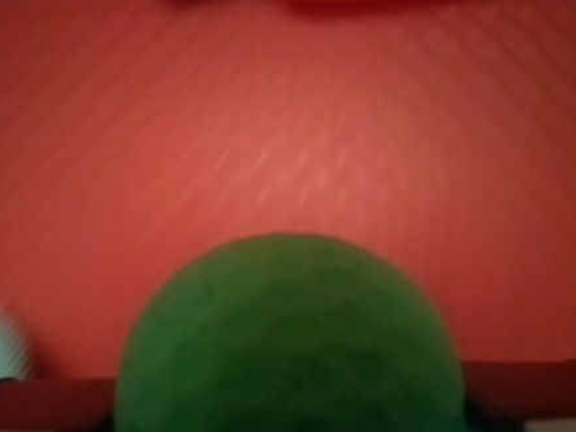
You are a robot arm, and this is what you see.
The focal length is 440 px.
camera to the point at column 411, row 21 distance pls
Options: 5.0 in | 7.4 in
5.0 in
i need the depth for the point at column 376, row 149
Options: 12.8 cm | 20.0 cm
12.8 cm
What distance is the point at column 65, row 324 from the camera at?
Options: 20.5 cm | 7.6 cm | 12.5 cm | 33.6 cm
12.5 cm
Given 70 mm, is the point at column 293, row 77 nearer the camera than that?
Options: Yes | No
No
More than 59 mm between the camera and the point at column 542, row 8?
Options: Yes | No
Yes
